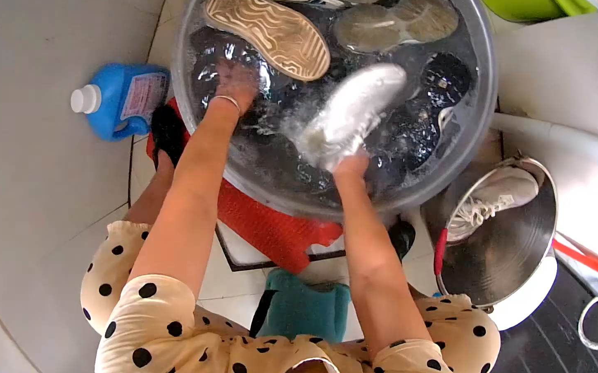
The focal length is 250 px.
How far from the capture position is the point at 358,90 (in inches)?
16.67

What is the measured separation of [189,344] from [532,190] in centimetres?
67.1

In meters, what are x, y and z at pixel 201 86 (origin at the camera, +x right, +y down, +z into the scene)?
(-0.197, -0.204, 0.459)

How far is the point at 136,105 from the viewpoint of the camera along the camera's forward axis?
49.3cm

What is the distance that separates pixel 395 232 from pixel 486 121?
39.0 cm

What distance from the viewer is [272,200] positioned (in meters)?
0.519

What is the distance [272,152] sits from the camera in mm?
514

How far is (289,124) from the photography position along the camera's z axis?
464 millimetres

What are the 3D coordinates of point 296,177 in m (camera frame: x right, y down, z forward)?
(-0.005, -0.019, 0.527)

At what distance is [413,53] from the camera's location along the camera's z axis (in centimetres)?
42.8

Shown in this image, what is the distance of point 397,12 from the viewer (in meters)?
0.383

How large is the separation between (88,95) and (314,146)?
483 mm

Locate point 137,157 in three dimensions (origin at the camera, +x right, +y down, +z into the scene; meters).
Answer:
(-0.519, -0.090, 0.690)

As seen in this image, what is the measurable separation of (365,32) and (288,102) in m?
0.210

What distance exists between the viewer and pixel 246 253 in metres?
0.779

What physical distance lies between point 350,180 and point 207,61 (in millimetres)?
376

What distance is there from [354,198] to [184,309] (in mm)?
325

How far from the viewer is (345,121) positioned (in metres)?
0.466
